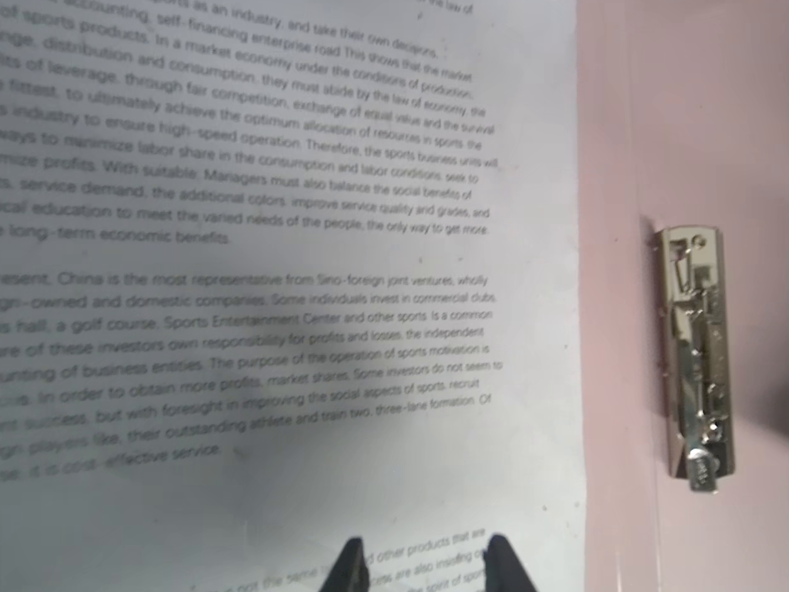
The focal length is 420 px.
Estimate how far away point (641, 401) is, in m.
0.171
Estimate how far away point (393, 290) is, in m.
0.138
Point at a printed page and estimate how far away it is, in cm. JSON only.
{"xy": [199, 245], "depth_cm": 11.9}
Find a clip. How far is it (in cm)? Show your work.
Pixel: (697, 415)
Edges: (664, 361), (727, 357)
Span in the image = √((727 − 664)² + (361 − 357)²) = 63 px
Actual span ≈ 2.7 cm
Depth = focal length × actual span ÷ span in the image = 420 × 2.7 ÷ 63 = 18.0 cm
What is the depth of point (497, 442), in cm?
14.8
